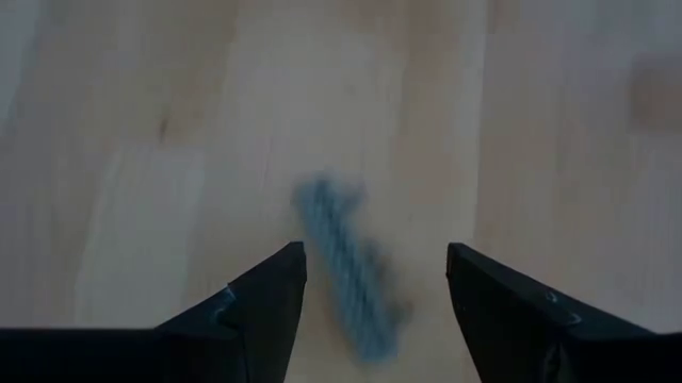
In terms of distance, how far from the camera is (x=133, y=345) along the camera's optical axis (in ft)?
0.114

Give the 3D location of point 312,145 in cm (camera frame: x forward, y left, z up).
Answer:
(15.9, 1.4, 2.2)

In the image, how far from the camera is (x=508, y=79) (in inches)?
6.98

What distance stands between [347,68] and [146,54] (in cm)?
9.2

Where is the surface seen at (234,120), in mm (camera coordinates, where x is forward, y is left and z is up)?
(156, 48, 33)

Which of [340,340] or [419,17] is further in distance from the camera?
[419,17]

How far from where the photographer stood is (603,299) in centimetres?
16.6

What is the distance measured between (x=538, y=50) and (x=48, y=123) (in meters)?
0.237

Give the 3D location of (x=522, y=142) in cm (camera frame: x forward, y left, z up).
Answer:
(17.3, -9.1, 2.6)

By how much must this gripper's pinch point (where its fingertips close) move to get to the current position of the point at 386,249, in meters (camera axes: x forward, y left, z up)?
(0.047, -0.009, -0.007)

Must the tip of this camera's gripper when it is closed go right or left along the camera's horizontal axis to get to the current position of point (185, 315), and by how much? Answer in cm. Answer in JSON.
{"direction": "left", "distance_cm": 3.9}

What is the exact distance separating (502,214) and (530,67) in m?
0.081

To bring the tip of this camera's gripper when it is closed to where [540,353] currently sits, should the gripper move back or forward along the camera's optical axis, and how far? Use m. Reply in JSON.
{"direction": "back", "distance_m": 0.048}

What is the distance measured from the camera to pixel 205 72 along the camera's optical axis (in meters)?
0.157

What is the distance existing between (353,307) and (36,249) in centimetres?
13.1

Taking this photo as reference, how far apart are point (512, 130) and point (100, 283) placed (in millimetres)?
199

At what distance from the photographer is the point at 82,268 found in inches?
5.45

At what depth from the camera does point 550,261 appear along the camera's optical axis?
6.50 inches

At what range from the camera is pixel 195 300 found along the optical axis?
14.2 cm

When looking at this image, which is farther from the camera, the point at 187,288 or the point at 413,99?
the point at 413,99

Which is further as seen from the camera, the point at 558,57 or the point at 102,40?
the point at 558,57

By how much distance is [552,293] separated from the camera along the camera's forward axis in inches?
2.69

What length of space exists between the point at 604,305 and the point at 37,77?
11.01 inches

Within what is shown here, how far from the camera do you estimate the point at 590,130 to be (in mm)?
179

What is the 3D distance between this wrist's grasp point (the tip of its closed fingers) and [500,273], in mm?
40
